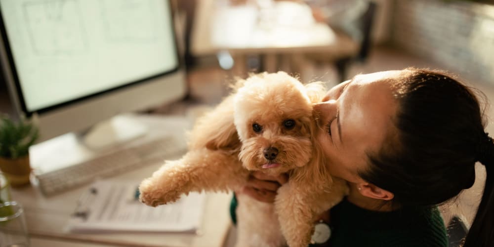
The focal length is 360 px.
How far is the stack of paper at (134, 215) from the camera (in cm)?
102.9
